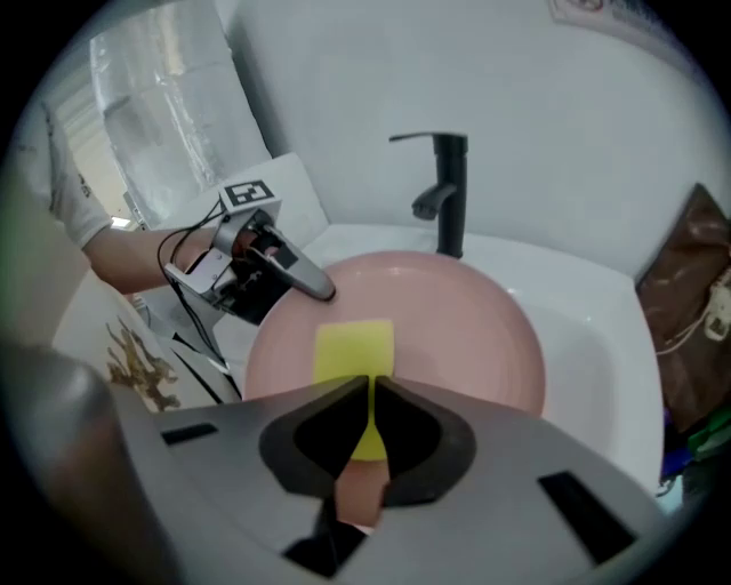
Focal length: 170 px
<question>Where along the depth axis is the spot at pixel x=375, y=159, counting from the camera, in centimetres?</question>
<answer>31.6</answer>
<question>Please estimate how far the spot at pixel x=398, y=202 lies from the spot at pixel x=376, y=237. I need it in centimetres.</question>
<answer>9.3</answer>
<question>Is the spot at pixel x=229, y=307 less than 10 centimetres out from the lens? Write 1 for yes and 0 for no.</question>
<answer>0</answer>
